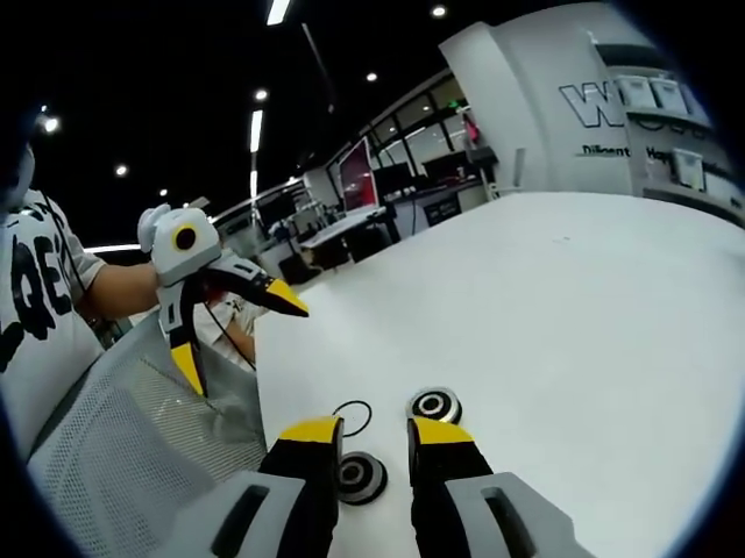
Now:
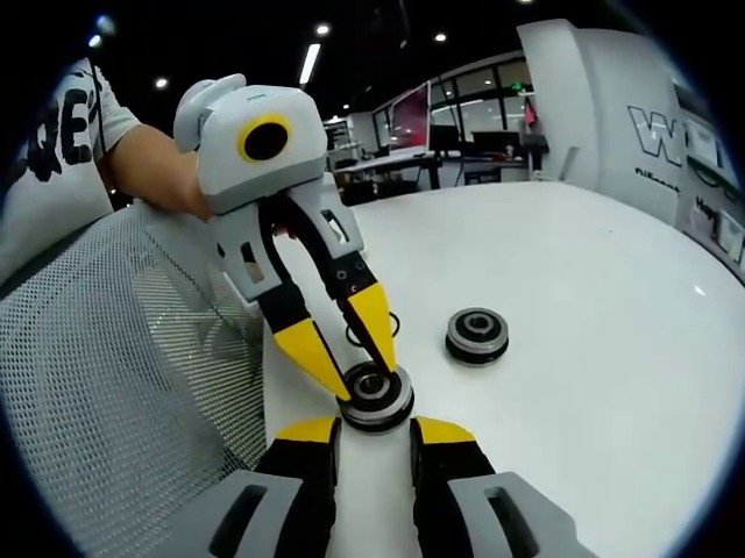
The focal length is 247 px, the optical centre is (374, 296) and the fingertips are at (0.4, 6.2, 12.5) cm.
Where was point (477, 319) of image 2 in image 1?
[430, 400]
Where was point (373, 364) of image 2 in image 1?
[349, 456]
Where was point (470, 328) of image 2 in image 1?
[425, 411]
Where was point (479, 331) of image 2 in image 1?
[432, 412]
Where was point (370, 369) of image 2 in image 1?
[348, 459]
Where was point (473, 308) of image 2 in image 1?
[428, 389]
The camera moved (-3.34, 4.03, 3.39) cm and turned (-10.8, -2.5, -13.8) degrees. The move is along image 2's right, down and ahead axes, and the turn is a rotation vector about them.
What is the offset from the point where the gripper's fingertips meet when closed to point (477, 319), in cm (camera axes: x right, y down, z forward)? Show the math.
Match in image 1: (430, 400)
Lens distortion: too large to triangulate
Depth ≈ 15.5 cm
Right of the camera ≈ 6.9 cm
Down from the camera ≈ 1.5 cm
Offset = (right, down, depth) - fingertips = (6.9, 1.5, 15.5) - (0.4, 6.2, 12.5) = (6.5, -4.7, 3.0) cm
Between the fingers? no
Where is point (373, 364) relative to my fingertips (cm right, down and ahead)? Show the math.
Match in image 1: (349, 456)
Lens distortion: too large to triangulate
Depth ≈ 13.8 cm
Right of the camera = (x - centre x) * depth / focal length = (373 - 374) * 13.8 / 247 = -0.1 cm
Down from the camera = (y - centre y) * depth / focal length = (364 - 296) * 13.8 / 247 = 3.8 cm
Offset = (right, down, depth) - fingertips = (-0.1, 3.8, 13.8) - (0.4, 6.2, 12.5) = (-0.5, -2.4, 1.3) cm
Between the fingers? no
